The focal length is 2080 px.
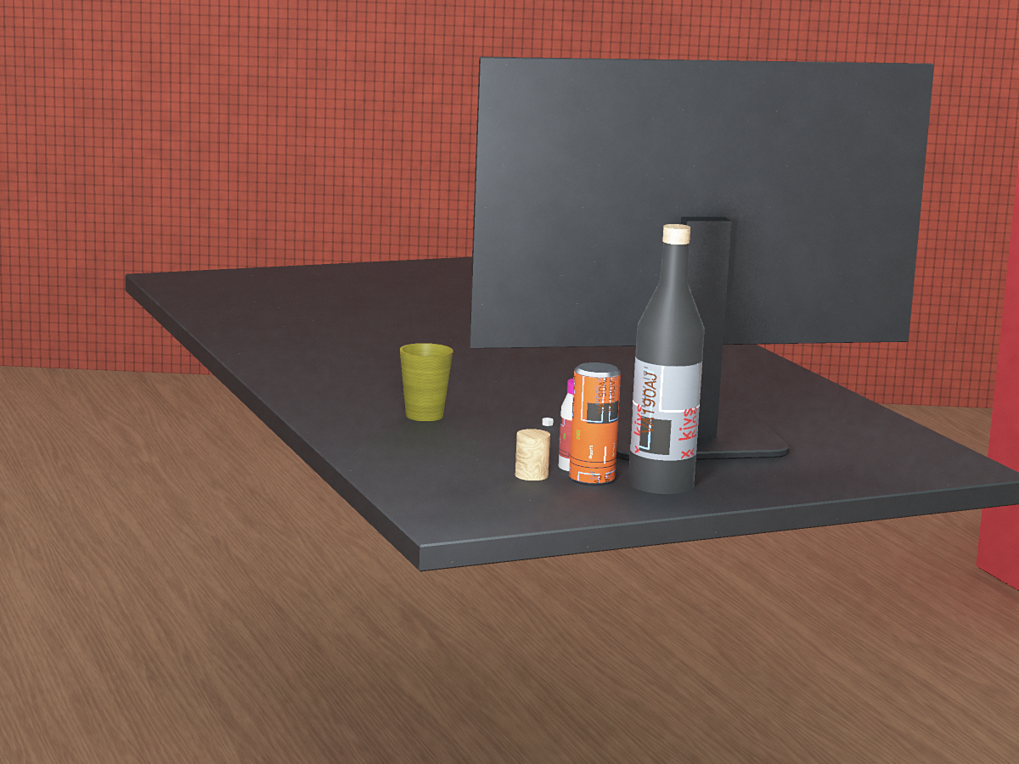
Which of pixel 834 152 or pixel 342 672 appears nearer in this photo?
pixel 834 152

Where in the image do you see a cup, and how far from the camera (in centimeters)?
(425, 379), 258.2 centimeters

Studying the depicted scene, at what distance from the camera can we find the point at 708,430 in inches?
100.15

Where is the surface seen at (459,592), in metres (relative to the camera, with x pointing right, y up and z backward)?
(-0.095, -0.404, -4.001)

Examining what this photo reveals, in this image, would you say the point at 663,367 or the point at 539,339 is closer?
the point at 663,367

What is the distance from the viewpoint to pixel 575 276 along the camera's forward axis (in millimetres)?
2482

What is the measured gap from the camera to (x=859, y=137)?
2511 mm

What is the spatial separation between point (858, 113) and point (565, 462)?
0.55 m

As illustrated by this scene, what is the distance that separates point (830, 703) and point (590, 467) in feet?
4.45

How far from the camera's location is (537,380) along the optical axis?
2809 millimetres

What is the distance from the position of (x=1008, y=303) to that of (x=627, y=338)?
178.2cm

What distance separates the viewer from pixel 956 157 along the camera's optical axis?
524.7cm

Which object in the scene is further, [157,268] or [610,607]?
[157,268]

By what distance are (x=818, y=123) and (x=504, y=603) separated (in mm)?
1676

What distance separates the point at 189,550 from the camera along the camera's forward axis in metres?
4.16

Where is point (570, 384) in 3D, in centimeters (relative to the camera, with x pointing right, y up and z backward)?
(7.0, -0.3, -241.3)

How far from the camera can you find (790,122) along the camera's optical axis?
8.161 ft

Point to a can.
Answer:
[594,424]

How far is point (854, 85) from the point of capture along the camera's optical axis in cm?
249.2
